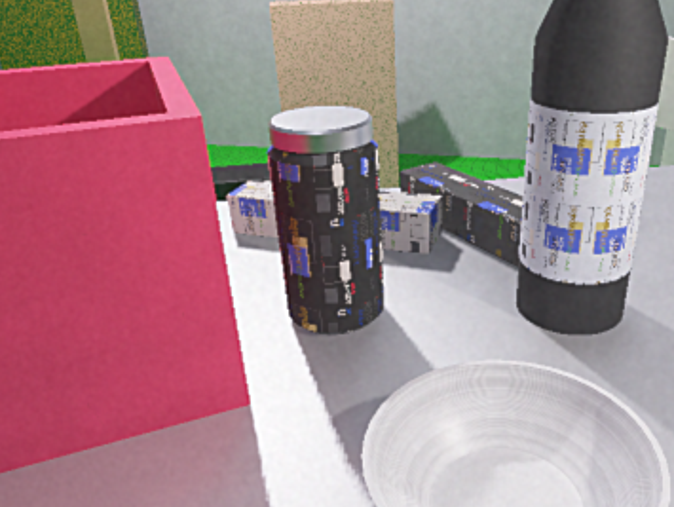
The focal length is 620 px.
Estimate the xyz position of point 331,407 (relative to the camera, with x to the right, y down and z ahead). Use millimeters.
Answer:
(-3, 90, 359)

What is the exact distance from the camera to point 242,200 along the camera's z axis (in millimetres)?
576

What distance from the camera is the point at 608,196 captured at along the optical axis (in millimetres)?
357

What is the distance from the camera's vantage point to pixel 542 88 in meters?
0.356

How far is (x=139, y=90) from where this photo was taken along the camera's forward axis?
1.503 feet

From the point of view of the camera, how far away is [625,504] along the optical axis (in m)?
0.256

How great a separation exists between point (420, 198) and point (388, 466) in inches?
11.91

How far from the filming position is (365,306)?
41.8 centimetres

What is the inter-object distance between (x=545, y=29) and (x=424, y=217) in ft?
0.650

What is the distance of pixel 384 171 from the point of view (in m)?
2.548

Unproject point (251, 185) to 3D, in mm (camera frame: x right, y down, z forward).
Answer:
(-80, -65, 602)

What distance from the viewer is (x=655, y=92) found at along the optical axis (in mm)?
340

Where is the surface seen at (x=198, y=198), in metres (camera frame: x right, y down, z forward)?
(-0.067, -0.027, 0.309)

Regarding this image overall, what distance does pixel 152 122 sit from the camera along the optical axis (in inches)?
11.38
